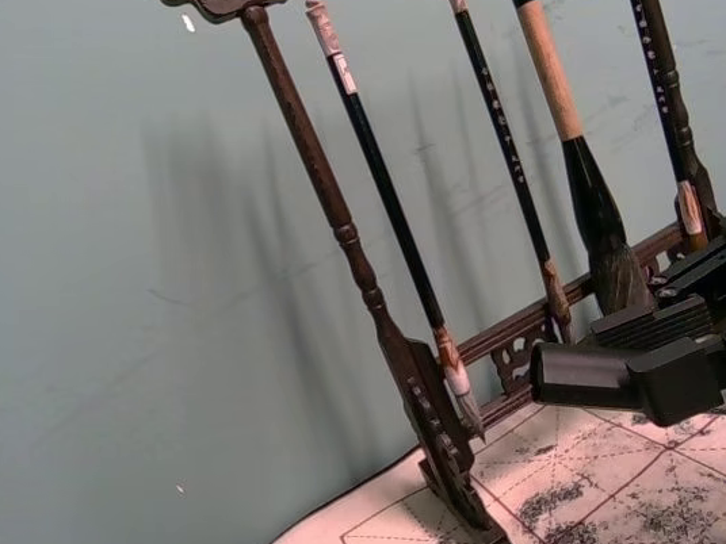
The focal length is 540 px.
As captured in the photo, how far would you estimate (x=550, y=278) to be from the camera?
1.321ft

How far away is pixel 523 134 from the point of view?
54.6 centimetres

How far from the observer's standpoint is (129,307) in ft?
1.481

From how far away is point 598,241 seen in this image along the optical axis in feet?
1.289

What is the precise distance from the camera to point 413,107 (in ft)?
1.638

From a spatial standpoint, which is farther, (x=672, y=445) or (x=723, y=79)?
(x=723, y=79)

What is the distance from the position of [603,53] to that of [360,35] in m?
0.284

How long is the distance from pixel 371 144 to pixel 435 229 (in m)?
0.202

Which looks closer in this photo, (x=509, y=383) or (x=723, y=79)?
(x=509, y=383)

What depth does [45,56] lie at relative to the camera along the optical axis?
40.3 centimetres

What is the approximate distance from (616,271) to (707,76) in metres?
0.406

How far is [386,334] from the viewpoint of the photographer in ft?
1.151

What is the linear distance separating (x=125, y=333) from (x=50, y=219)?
11.0cm

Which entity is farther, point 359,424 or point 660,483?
point 359,424

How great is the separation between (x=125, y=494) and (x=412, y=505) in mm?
254

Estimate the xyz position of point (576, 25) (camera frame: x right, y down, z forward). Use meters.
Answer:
(0.226, -0.262, 0.552)

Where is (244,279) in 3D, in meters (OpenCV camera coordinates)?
(-0.107, 0.006, 0.481)

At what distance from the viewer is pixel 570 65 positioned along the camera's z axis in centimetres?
56.0

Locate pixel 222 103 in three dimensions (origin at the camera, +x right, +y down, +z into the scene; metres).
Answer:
(-0.120, -0.145, 0.452)

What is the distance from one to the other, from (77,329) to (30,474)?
5.03 inches

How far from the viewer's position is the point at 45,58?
0.404 m
